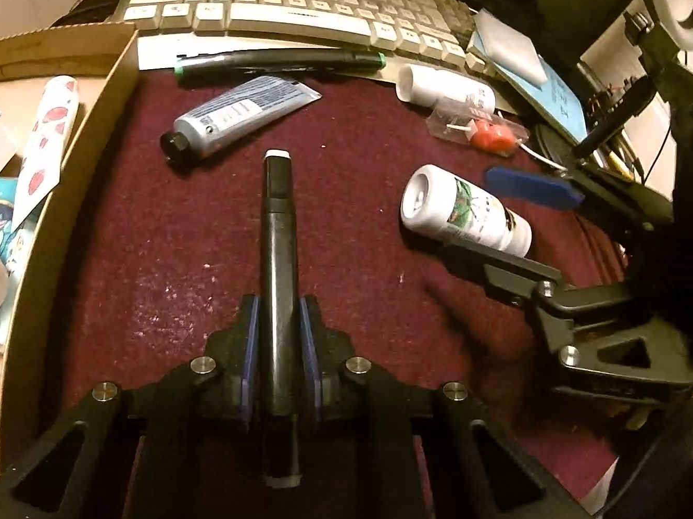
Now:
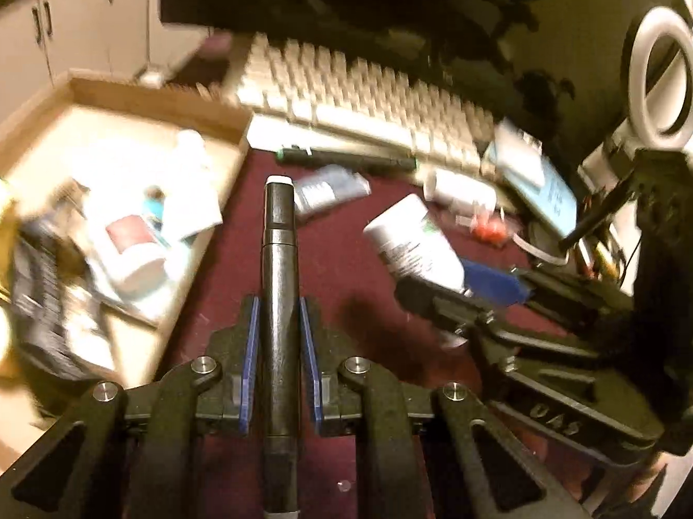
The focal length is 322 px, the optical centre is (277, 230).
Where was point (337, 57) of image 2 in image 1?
out of view
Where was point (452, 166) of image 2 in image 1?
[429, 59]
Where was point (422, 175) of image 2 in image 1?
[391, 73]
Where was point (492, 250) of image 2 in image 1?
[498, 161]
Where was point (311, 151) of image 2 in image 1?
[224, 57]
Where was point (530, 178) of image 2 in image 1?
[529, 73]
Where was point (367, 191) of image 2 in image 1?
[314, 98]
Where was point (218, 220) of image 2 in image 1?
[61, 185]
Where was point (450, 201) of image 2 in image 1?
[434, 102]
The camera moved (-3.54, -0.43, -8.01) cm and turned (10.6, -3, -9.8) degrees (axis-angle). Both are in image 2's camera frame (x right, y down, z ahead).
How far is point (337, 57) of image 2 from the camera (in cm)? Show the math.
Same point in image 1: out of view, so can't triangulate
Depth ≈ 33.0 cm
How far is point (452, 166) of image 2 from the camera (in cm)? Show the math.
Same point in image 1: (429, 59)
Lens distortion: too large to triangulate
Depth ≈ 31.3 cm
